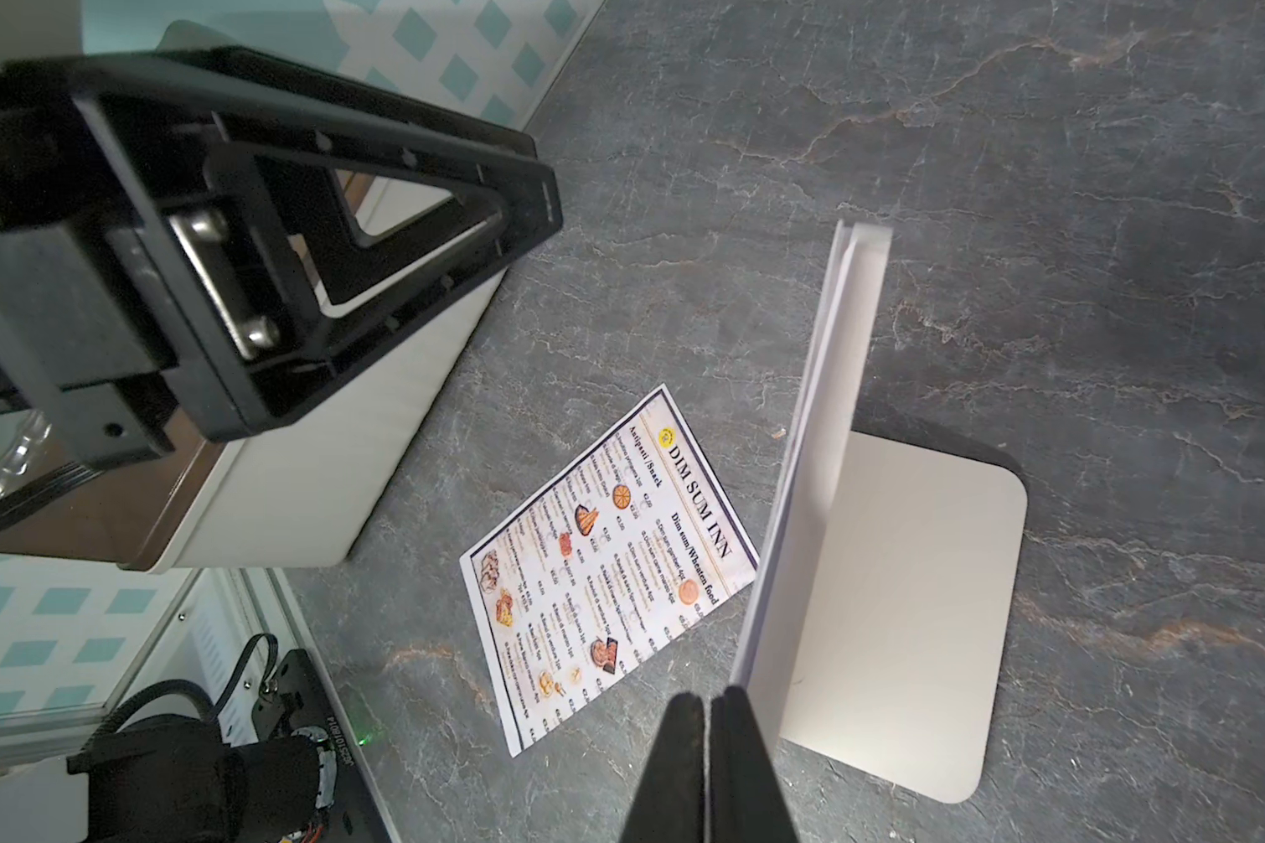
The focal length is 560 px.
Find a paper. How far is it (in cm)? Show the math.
Position in the image: (622, 552)
Edges: (533, 496), (651, 655)
Size in pixels = √((651 - 533)² + (655 - 496)²) = 198 px
Real size ≈ 14.2 cm
Distance from the camera = focal length × real size / size in pixels = 560 × 14.2 / 198 = 40.2 cm
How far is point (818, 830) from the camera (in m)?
0.285
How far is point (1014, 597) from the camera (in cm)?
27.3
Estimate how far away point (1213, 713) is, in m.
0.232
